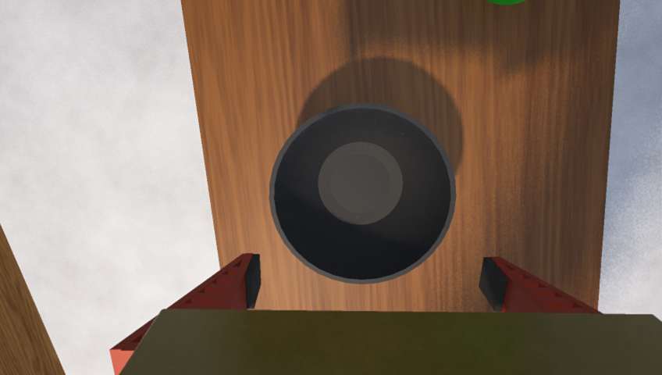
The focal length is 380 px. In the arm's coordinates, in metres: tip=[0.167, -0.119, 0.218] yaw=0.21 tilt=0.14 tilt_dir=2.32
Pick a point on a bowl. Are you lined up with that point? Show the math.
Bowl: at (362, 193)
Spot straight below the gripper: (363, 191)
Offset right in the picture ≈ 0.001 m
Offset up in the picture ≈ -0.002 m
Picture right, in the arm's axes = (cos(yaw), sin(yaw)) = (cos(0.21), sin(0.21)) = (0.978, 0.208)
Picture up, in the arm's axes = (-sin(yaw), cos(yaw)) = (-0.208, 0.978)
Move = offset right × picture right + offset up × picture up = 0.001 × (0.978, 0.208) + (-0.002) × (-0.208, 0.978) = (0.001, -0.002) m
Goal = tip + move = (0.167, -0.119) + (0.001, -0.002) = (0.168, -0.121) m
Distance to move = √(0.001² + (-0.002)²) = 0.002 m
Lined up (within 0.02 m)? 0.002 < 0.02, so yes
